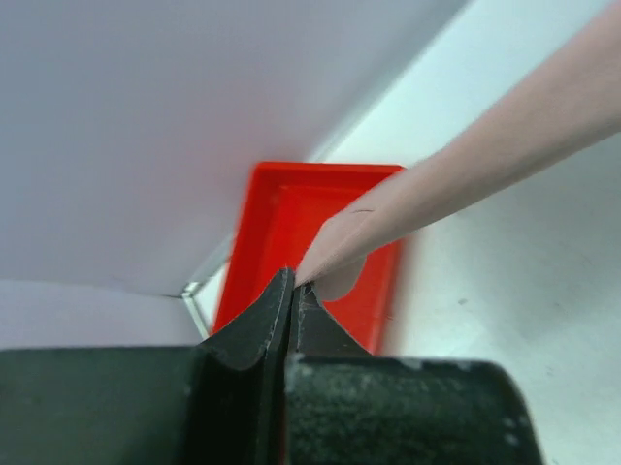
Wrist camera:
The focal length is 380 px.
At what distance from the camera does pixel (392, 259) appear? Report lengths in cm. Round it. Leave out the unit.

54

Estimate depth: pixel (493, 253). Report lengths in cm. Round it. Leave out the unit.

53

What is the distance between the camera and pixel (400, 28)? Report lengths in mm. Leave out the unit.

645

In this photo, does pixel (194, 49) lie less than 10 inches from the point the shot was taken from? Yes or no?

no

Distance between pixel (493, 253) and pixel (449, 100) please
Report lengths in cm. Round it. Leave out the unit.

26

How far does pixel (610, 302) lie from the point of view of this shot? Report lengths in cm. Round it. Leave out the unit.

45

